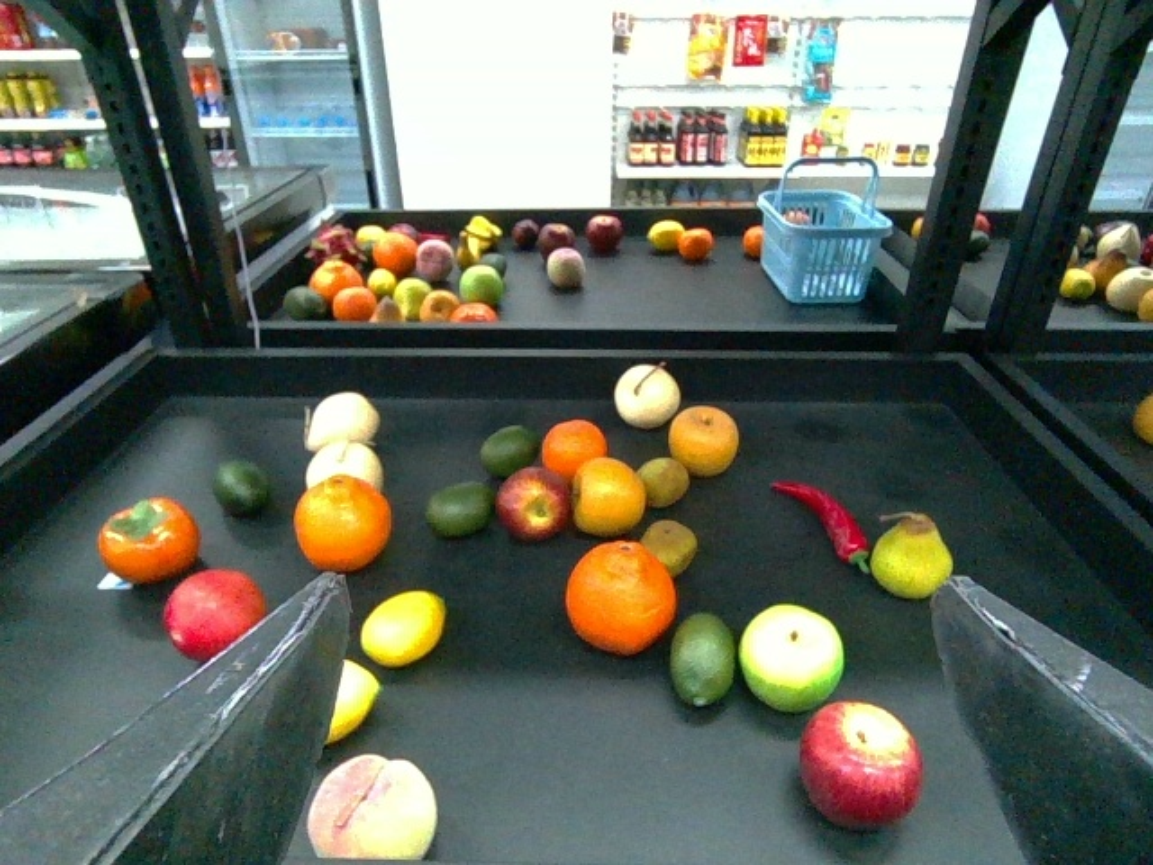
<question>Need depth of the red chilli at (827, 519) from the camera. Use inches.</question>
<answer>30.9</answer>
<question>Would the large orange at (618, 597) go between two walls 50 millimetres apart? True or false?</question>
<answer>False</answer>
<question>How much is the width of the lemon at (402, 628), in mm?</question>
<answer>78</answer>
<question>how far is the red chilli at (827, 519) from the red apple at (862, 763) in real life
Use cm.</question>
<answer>33.7</answer>
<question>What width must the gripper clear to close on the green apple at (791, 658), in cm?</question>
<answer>8.3</answer>
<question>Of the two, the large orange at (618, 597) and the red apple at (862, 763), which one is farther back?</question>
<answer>large orange</answer>
